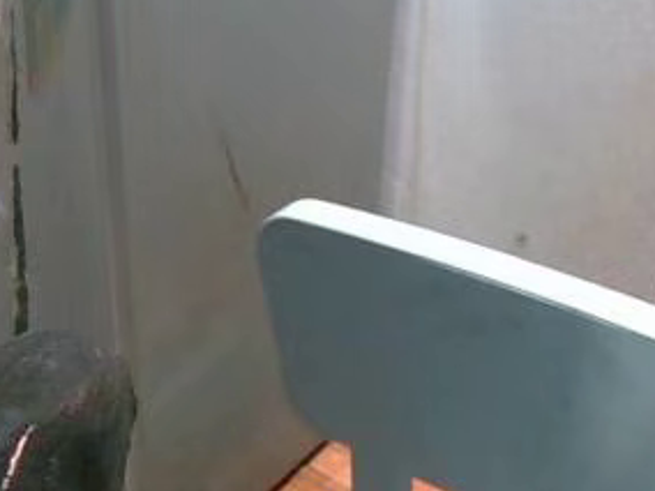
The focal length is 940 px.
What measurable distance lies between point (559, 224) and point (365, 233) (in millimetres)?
385

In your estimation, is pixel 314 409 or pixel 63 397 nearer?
pixel 63 397

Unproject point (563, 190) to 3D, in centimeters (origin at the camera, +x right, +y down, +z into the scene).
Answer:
(22.2, -5.1, 87.3)

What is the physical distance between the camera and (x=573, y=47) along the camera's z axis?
0.83 meters

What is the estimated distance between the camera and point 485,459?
58.1 cm

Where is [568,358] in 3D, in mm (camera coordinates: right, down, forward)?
(133, 62, 506)

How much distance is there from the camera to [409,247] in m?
0.54

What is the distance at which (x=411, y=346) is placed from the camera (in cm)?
57.2

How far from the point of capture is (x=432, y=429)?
0.60 m

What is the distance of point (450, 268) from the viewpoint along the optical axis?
0.53 metres

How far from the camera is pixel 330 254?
576mm

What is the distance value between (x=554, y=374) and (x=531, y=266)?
0.205 ft

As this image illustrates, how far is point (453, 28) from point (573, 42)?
12.0 cm

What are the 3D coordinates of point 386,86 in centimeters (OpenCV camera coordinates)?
(5.8, -15.4, 92.6)

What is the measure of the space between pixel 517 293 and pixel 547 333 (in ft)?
0.09

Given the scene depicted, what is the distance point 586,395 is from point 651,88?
381 millimetres

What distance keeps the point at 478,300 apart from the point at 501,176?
0.40m

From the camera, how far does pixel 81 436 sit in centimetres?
8.3

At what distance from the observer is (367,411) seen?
0.62 metres
